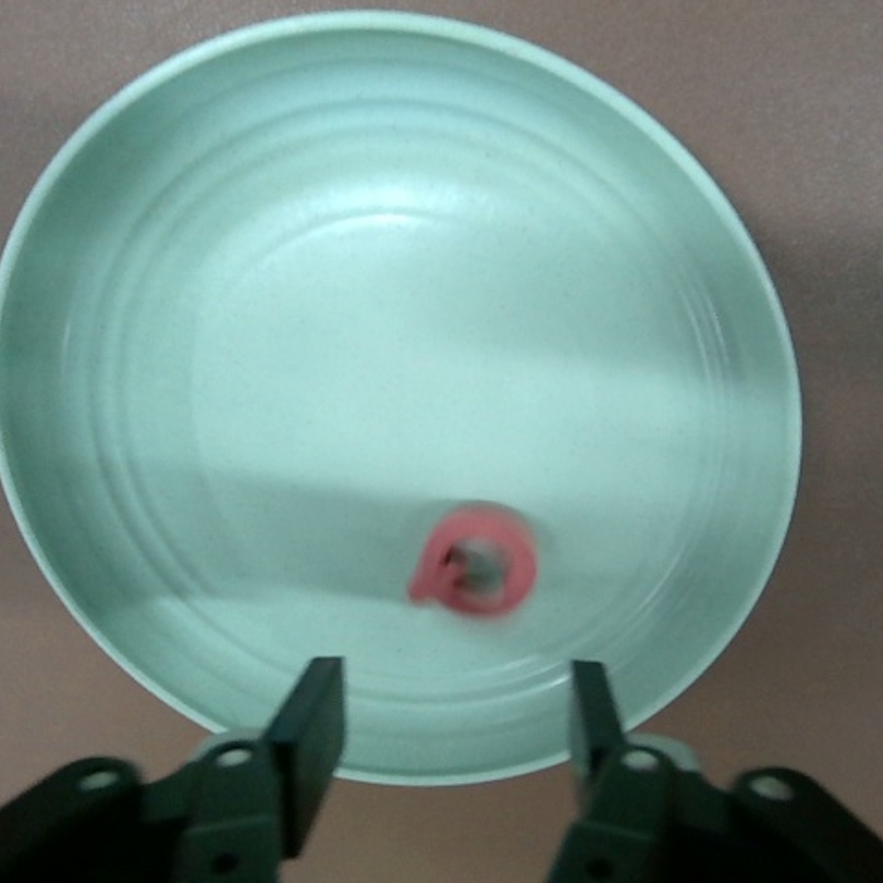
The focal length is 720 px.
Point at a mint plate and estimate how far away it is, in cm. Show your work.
Pixel: (127, 278)
Opposite edges: (2, 256), (784, 535)
Span in pixels = √((784 - 2)² + (535 - 256)²) = 830 px
Actual span ≈ 19.3 cm
Distance from the camera = focal length · actual span / span in pixels = 720 · 19.3 / 830 = 16.7 cm
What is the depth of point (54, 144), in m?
0.177
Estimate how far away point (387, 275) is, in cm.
18.1
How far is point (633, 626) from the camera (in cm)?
20.6
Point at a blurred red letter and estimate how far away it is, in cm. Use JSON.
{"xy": [479, 561], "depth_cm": 20.7}
